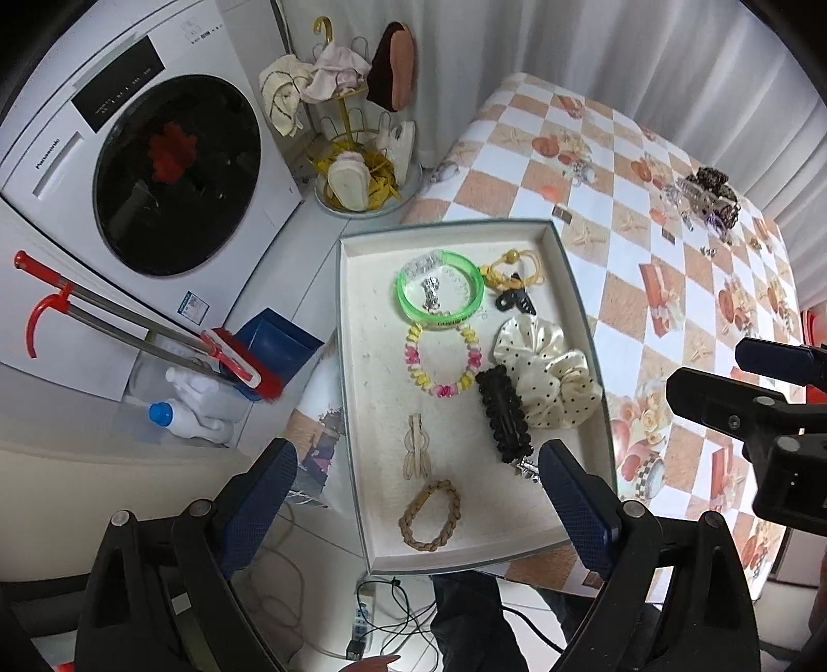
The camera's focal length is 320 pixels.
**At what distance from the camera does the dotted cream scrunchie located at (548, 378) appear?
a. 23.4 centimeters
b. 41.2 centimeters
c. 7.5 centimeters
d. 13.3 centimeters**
a. 23.4 centimeters

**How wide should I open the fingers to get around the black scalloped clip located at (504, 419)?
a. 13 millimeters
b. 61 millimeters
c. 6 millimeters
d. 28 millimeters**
d. 28 millimeters

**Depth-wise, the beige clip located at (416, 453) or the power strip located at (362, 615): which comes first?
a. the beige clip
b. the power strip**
a. the beige clip

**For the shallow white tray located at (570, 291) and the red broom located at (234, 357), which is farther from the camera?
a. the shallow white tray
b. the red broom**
b. the red broom

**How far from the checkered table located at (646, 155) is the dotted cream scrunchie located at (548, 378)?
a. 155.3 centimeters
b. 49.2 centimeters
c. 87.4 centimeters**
b. 49.2 centimeters

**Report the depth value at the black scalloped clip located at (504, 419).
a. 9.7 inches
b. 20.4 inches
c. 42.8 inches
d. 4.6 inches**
a. 9.7 inches

